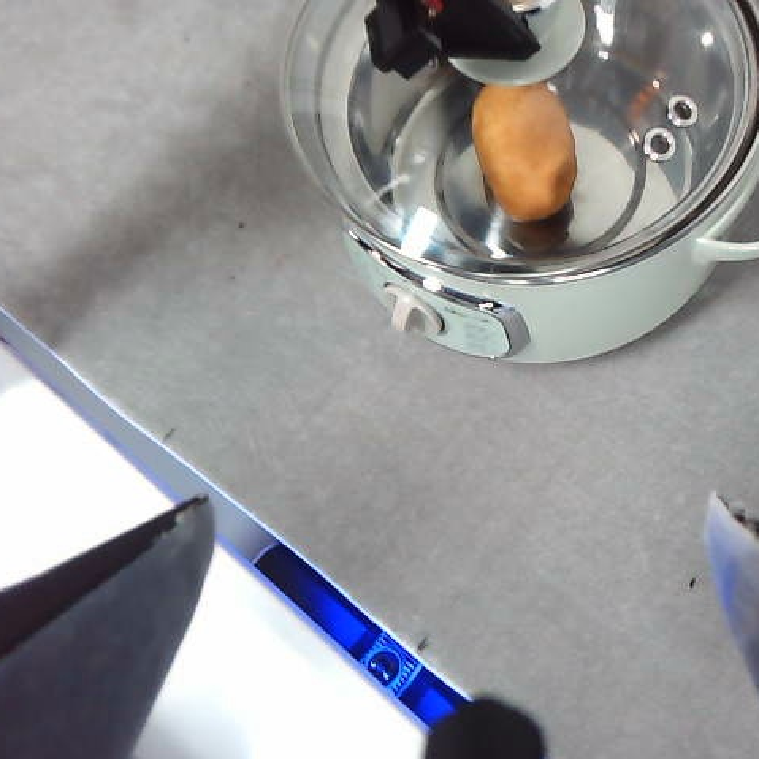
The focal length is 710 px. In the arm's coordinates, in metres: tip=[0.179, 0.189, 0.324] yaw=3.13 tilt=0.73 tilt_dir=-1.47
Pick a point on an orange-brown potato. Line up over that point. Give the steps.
Orange-brown potato: at (525, 151)
Spot straight below the gripper: (520, 602)
Offset right in the image: about 0.008 m
Offset up in the image: about 0.232 m
Image right, in the arm's axes = (cos(yaw), sin(yaw)) = (cos(3.13), sin(3.13)) = (-1.000, 0.012)
Image up, in the arm's axes = (-sin(yaw), cos(yaw)) = (-0.012, -1.000)
Move = offset right * image right + offset up * image up = 0.008 * (-1.000, 0.012) + 0.232 * (-0.012, -1.000) = (-0.011, -0.232) m
Goal = tip + move = (0.179, 0.189) + (-0.011, -0.232) = (0.168, -0.043) m
Length of the move = sqrt((-0.011)^2 + (-0.232)^2) = 0.232 m
Lined up to begin with (within 0.02 m)? 0.232 >= 0.02, so no
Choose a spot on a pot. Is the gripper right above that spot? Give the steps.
Pot: at (621, 303)
Spot straight below the gripper: (520, 602)
Offset right in the image: about 0.058 m
Offset up in the image: about 0.147 m
Image right, in the arm's axes = (cos(yaw), sin(yaw)) = (cos(3.13), sin(3.13)) = (-1.000, 0.012)
Image up, in the arm's axes = (-sin(yaw), cos(yaw)) = (-0.012, -1.000)
Move = offset right * image right + offset up * image up = 0.058 * (-1.000, 0.012) + 0.147 * (-0.012, -1.000) = (-0.060, -0.146) m
Goal = tip + move = (0.179, 0.189) + (-0.060, -0.146) = (0.119, 0.043) m
Length of the move = sqrt((-0.060)^2 + (-0.146)^2) = 0.158 m
Lined up (within 0.02 m)? 0.158 >= 0.02, so no
